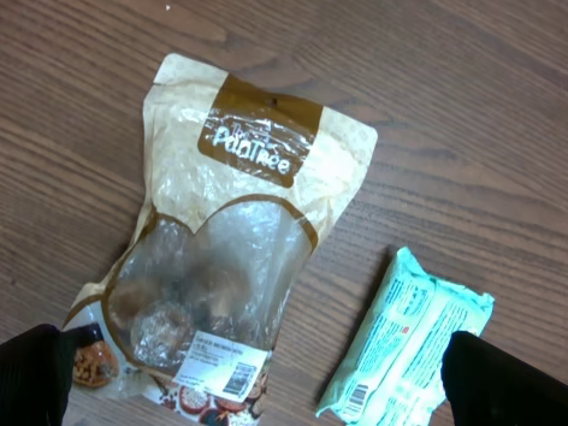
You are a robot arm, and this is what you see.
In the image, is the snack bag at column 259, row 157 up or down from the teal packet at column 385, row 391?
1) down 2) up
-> 2
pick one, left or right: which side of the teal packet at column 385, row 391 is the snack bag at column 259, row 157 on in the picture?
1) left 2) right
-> 1
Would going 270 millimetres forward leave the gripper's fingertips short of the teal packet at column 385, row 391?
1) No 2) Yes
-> 1
